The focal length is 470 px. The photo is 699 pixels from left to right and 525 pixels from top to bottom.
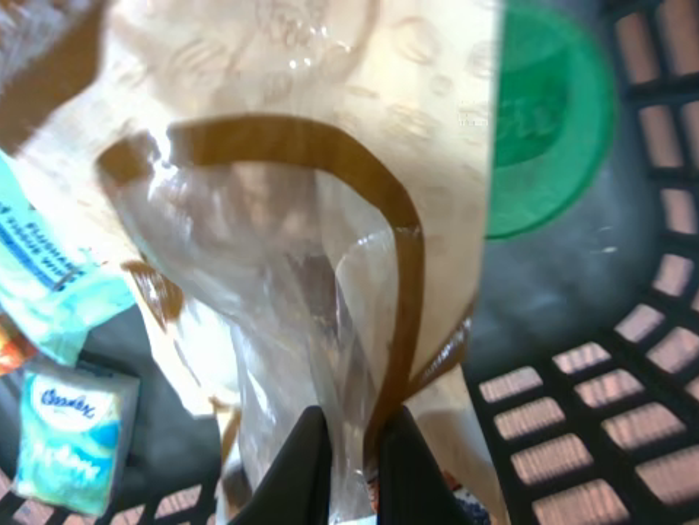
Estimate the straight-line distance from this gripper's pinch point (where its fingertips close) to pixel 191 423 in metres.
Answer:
0.19

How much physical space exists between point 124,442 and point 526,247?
0.755ft

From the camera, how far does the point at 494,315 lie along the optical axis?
0.771 ft

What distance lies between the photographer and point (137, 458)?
266 mm

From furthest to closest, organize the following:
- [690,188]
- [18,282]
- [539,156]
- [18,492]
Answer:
[18,492]
[18,282]
[690,188]
[539,156]

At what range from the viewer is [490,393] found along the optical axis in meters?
0.22

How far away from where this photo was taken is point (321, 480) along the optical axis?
71mm

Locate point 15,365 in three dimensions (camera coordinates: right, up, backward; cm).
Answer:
(-16.6, -5.1, -22.7)

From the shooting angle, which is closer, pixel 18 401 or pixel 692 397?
pixel 692 397

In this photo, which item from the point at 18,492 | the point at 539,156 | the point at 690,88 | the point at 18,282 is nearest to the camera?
the point at 539,156

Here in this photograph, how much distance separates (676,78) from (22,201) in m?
0.26

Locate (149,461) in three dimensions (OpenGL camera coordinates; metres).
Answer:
(-0.115, -0.114, -0.266)

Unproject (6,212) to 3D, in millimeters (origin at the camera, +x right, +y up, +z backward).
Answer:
(-151, 22, -201)

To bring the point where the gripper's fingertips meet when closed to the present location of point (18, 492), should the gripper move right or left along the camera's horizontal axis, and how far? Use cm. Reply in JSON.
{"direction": "left", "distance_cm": 17.2}

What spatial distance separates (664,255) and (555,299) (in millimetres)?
49

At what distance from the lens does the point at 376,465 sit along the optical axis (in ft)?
0.23

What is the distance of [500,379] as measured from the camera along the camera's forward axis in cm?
22.7

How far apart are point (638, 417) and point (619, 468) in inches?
0.94

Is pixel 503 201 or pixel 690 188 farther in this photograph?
pixel 690 188

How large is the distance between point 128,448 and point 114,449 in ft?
0.08

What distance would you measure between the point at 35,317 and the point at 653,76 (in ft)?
0.93

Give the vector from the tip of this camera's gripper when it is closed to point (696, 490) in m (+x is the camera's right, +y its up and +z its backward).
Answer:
(0.111, -0.036, -0.052)

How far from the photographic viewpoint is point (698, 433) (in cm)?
16.2

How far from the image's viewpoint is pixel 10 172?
0.20 meters

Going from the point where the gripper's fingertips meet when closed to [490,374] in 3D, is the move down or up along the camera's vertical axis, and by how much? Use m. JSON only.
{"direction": "down", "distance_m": 0.021}

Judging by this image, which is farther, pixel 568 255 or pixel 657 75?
pixel 568 255

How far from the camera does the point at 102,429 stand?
233 mm
